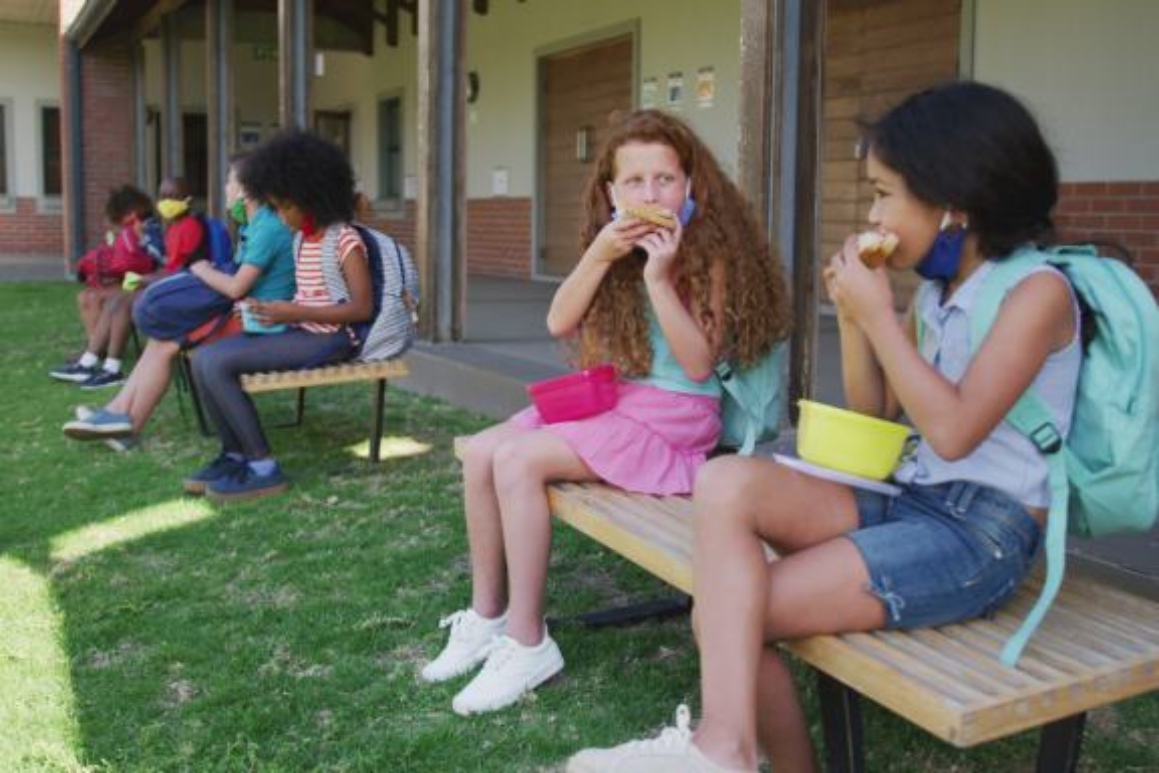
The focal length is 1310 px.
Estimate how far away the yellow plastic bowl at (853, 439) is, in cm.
207.4
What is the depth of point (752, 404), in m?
2.861
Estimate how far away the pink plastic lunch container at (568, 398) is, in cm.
287.1
